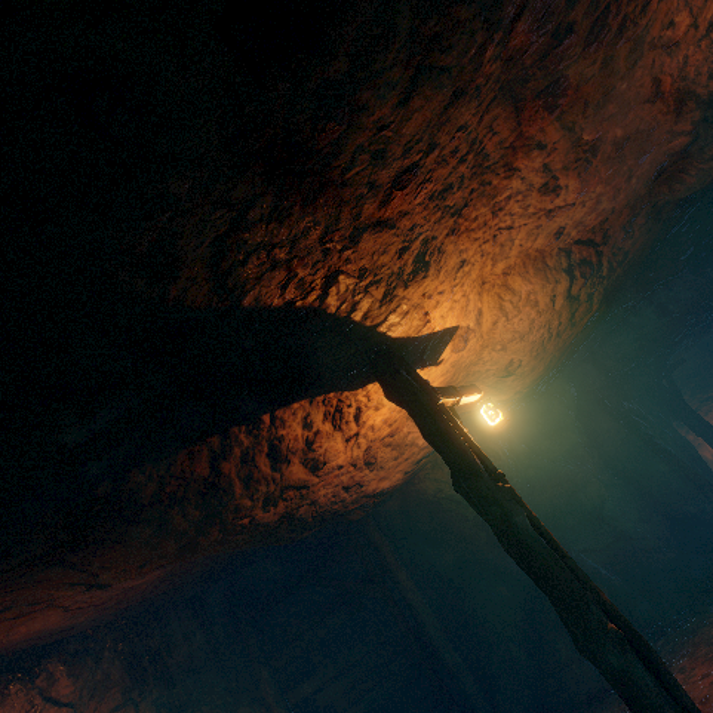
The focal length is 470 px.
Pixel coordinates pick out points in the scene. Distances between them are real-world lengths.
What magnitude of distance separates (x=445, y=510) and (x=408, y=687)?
3680 mm

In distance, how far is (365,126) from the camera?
328 cm

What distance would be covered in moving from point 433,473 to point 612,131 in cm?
726

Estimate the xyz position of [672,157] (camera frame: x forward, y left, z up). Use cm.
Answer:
(689, -431, 274)

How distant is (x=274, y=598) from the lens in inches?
403

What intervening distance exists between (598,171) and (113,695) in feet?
40.4

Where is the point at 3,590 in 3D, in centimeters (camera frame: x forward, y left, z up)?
(491, 387, -256)

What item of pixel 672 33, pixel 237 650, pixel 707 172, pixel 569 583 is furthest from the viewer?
pixel 237 650

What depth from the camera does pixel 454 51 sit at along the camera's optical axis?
3.34m

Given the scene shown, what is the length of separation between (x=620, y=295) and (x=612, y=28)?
740 cm

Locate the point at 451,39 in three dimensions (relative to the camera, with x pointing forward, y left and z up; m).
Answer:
(3.25, -0.63, 2.15)

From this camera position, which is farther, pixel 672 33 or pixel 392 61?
pixel 672 33

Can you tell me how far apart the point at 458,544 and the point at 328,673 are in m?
3.95

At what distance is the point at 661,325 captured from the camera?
43.2 ft

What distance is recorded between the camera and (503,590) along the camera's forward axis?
10.7 meters

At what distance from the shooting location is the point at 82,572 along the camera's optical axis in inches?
209

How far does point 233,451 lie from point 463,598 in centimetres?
775

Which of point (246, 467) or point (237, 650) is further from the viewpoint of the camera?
point (237, 650)

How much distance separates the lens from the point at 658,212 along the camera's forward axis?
795 cm

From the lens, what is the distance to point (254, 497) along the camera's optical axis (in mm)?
6039

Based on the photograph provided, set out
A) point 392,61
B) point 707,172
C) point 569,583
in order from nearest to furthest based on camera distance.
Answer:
point 392,61 → point 569,583 → point 707,172

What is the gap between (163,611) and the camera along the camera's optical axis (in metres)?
9.71

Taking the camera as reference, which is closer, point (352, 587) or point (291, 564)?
point (352, 587)
